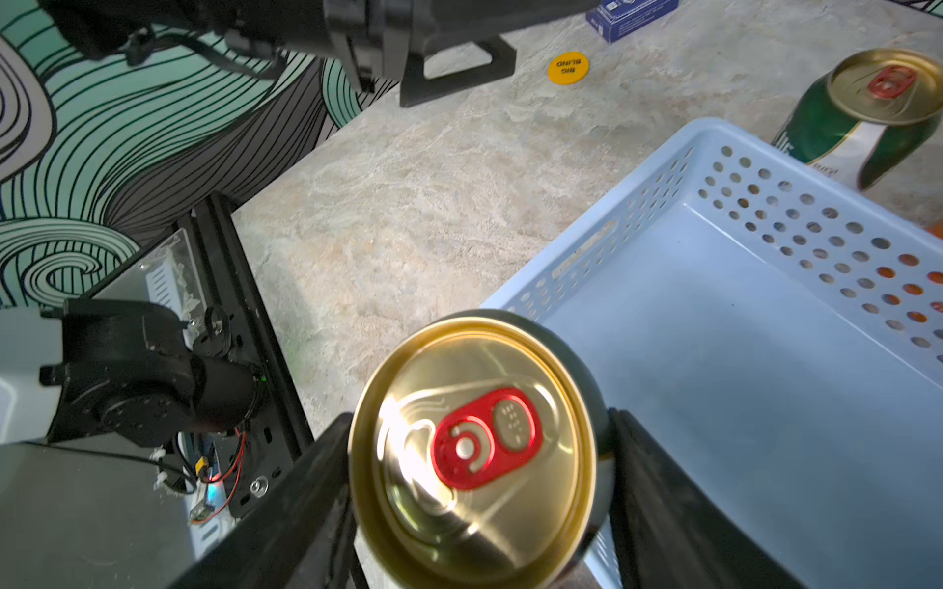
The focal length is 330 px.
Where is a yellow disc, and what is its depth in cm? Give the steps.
Location: (568, 70)
Edges: (548, 68), (589, 68)
Size in the image = 589 − 548 = 41 px
Real size ≈ 5.3 cm
Depth = focal length × real size ÷ size in the image = 330 × 5.3 ÷ 41 = 42.7 cm
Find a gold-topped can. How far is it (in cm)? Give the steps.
Location: (483, 465)
Edges: (348, 449), (611, 449)
Size in the image = 611 − 348 = 263 px
Real size ≈ 5.6 cm
Depth = focal length × real size ÷ size in the image = 330 × 5.6 ÷ 263 = 7.0 cm
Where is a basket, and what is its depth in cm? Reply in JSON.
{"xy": [741, 295], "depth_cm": 26.8}
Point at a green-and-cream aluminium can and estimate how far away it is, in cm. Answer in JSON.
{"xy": [866, 115], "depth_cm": 18.6}
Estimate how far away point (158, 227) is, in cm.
49.2
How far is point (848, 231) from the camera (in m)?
0.209
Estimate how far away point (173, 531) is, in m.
0.300
